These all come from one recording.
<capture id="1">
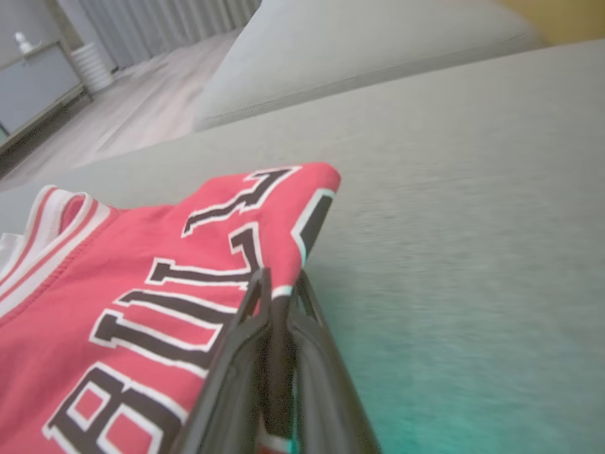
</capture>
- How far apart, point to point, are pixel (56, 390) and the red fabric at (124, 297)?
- About 4.0 centimeters
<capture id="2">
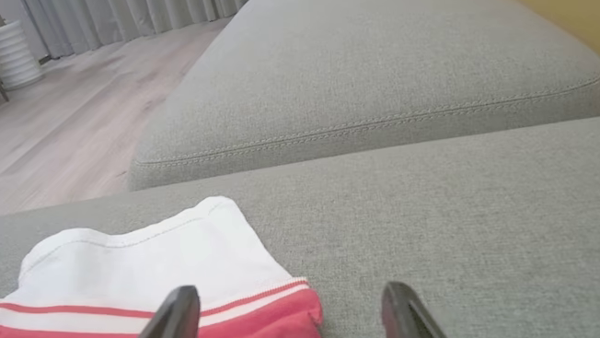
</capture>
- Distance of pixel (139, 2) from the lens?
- About 357.2 centimeters
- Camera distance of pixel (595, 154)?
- About 26.5 centimeters
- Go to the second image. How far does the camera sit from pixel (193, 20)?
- About 359.4 centimeters
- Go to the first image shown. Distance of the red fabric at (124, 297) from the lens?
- About 12.0 centimeters
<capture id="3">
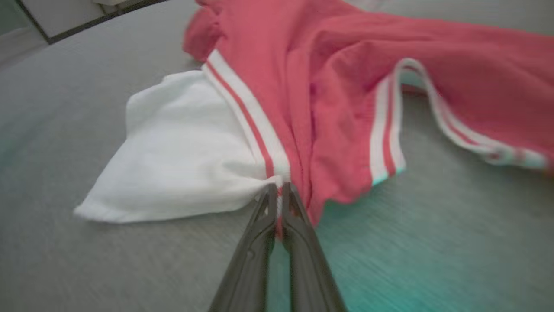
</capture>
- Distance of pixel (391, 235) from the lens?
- About 9.7 centimeters
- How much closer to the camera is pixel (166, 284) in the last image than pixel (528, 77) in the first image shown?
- 15.7 centimeters
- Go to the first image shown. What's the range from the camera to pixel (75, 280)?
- About 14.0 centimeters
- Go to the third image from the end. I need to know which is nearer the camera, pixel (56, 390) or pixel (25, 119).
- Pixel (56, 390)
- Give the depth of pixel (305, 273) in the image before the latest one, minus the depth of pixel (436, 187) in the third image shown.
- 9.7 centimeters
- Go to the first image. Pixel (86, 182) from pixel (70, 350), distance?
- About 28.5 centimeters
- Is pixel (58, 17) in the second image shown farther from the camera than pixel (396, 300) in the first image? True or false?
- True
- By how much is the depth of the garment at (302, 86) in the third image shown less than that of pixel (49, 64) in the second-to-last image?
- 358.6 centimeters
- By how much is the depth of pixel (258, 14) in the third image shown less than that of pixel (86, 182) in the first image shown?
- 14.2 centimeters
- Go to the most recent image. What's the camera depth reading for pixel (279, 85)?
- About 14.2 centimeters
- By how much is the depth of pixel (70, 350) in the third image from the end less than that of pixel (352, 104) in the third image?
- 2.5 centimeters
